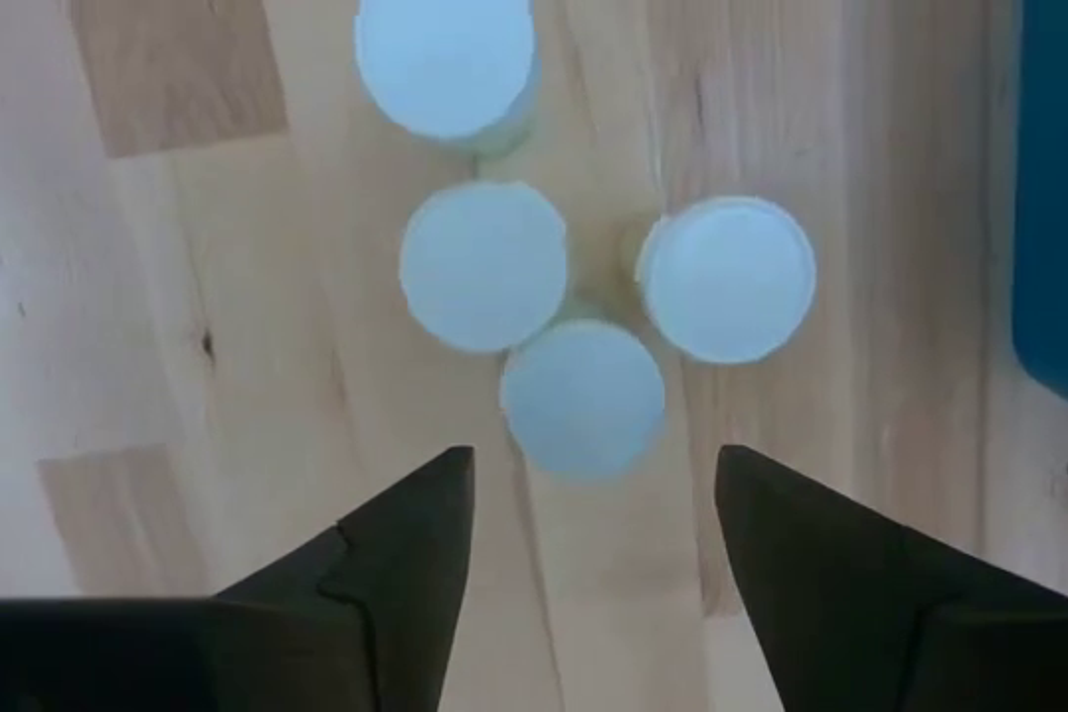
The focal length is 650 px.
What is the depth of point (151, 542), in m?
0.179
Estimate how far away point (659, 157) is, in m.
0.155
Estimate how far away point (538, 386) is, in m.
0.104
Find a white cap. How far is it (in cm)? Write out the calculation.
Position in the image: (483, 273)
Edge pixels: (483, 182), (483, 351)
Span in the image = 351 − 182 = 169 px
True span ≈ 2.6 cm
Distance = focal length × true span / span in the image = 650 × 2.6 / 169 = 10.0 cm
